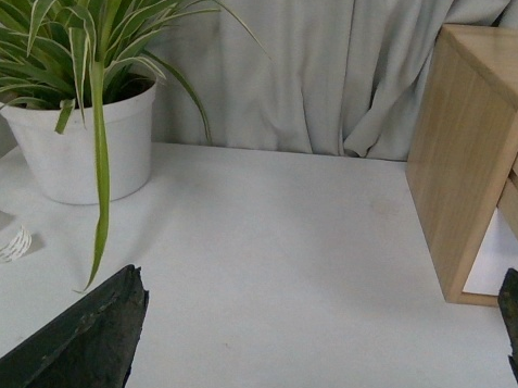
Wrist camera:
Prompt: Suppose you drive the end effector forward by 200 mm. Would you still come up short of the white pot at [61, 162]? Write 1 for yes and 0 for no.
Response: 1

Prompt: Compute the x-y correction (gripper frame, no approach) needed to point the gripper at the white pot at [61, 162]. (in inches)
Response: You'd move 9.6 in left and 5.2 in down.

